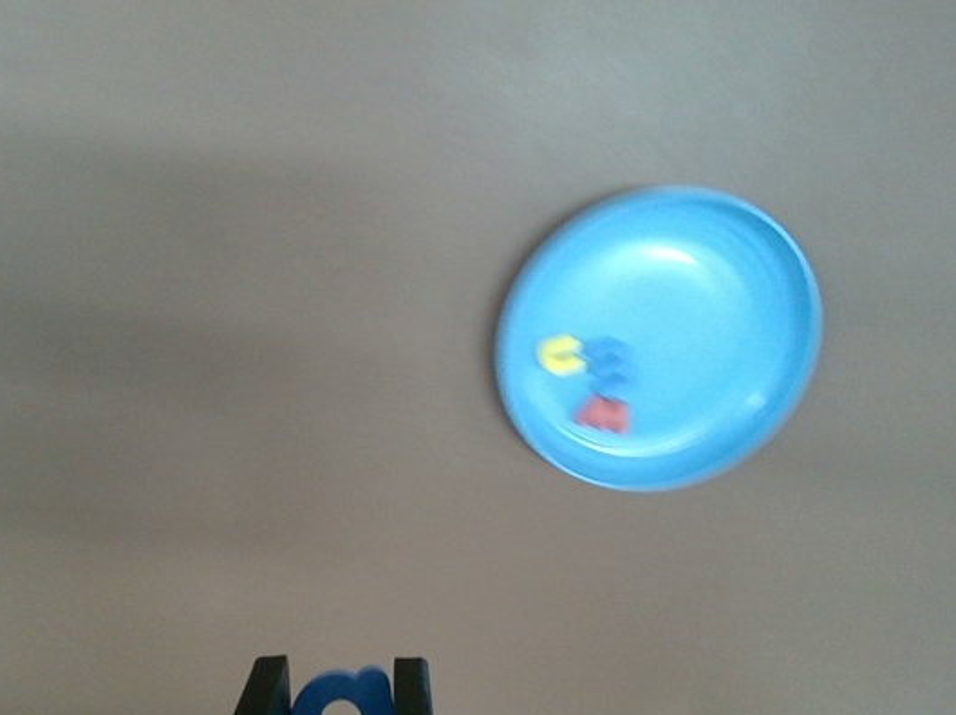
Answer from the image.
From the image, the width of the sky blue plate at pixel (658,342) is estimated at 0.20 meters.
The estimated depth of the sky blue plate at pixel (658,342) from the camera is 0.45 meters.
